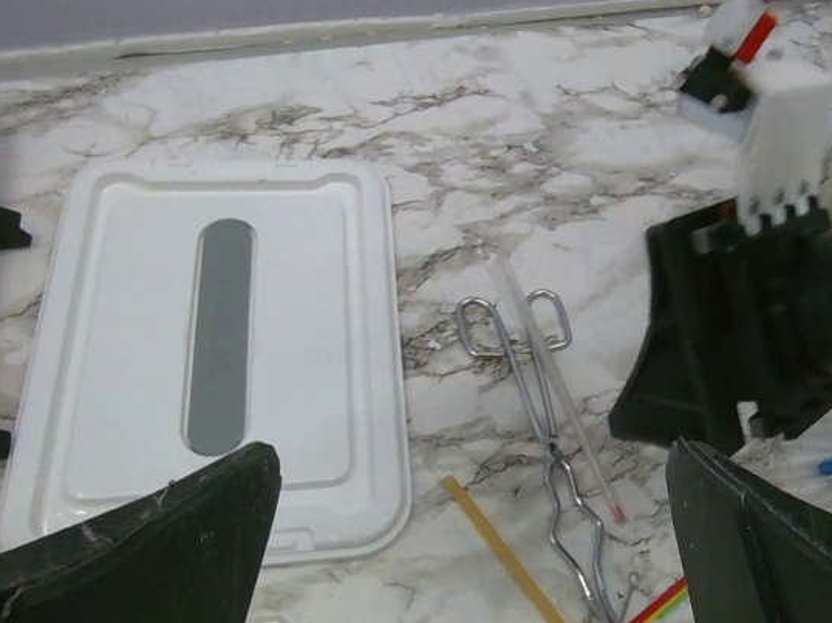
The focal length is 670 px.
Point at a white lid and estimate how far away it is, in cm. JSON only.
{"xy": [217, 345], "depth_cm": 40.6}
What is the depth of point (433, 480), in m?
0.40
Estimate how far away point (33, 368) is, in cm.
38.1
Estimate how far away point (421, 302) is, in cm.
46.1
